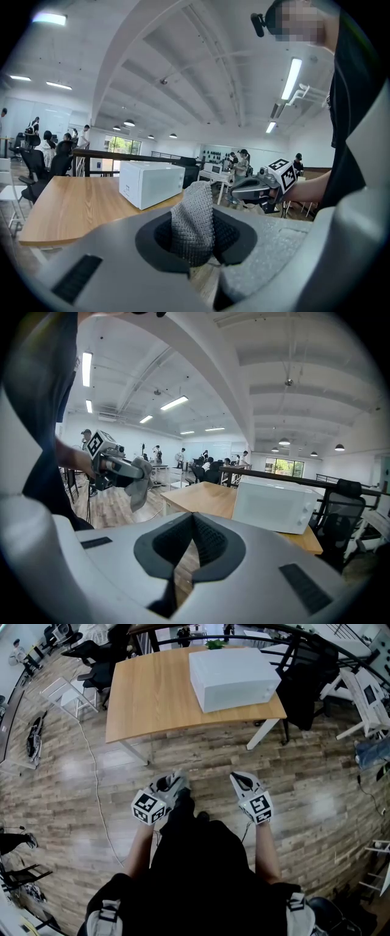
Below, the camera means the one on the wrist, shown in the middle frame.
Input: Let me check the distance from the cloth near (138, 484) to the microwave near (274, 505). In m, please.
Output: 0.59 m
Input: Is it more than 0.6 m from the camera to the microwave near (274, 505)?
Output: nope
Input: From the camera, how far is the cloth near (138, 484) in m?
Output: 0.23 m
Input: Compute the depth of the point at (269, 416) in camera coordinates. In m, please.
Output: 3.61 m
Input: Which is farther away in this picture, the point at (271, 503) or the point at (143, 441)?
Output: the point at (143, 441)
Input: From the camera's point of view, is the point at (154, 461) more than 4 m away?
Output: yep
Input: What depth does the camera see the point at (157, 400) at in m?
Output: 3.64 m
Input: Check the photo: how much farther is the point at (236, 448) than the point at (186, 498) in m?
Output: 4.86 m
